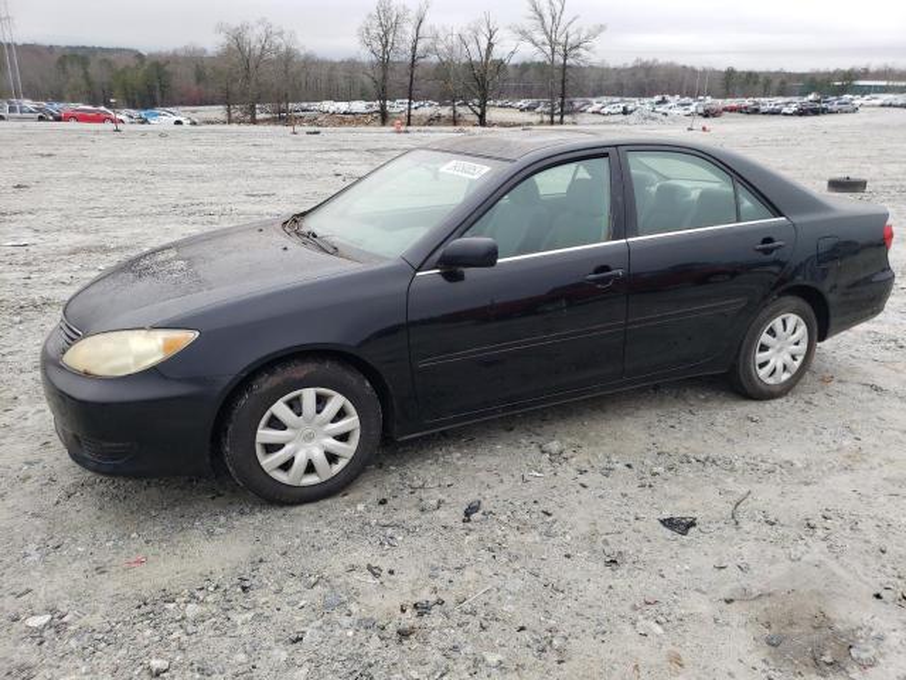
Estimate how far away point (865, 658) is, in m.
2.623
